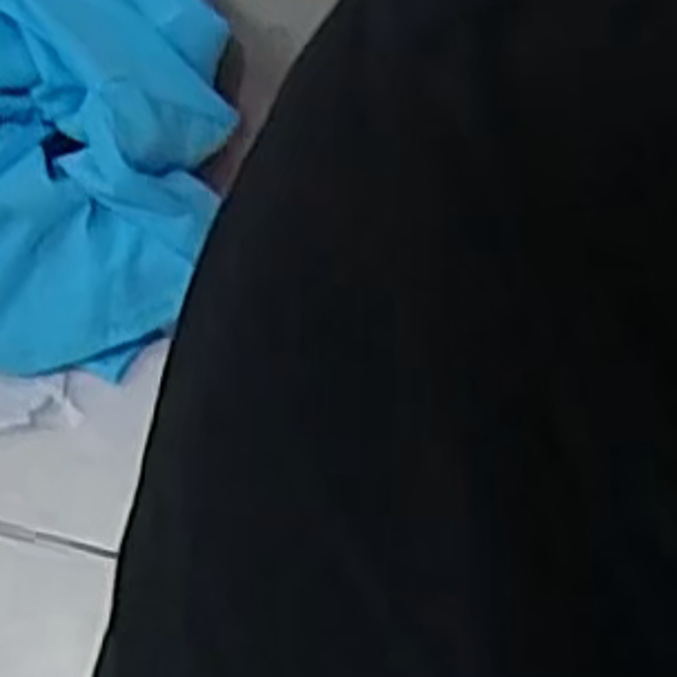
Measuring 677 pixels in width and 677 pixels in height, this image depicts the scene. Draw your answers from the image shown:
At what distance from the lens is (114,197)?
767 millimetres

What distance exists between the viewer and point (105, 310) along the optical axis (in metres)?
0.785

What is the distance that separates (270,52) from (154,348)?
0.184 metres

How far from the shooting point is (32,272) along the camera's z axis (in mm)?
776

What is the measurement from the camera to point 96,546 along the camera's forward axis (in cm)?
74.5

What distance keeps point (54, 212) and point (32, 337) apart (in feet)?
0.245

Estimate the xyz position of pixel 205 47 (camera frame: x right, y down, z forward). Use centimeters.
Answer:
(-7.6, -16.8, 80.0)

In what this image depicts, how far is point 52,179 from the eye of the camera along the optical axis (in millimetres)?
787

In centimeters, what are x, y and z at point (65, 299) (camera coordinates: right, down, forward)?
(-15.4, -2.2, 78.3)

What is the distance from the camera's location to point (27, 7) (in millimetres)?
780

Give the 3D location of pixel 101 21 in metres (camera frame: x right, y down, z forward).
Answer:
(-0.130, -0.174, 0.764)

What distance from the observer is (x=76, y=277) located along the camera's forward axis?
2.557ft

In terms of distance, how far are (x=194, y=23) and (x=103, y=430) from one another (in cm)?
23.8

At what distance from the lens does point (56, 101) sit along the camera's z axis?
79.5 cm

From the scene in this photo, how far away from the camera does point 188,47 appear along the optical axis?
2.587 feet
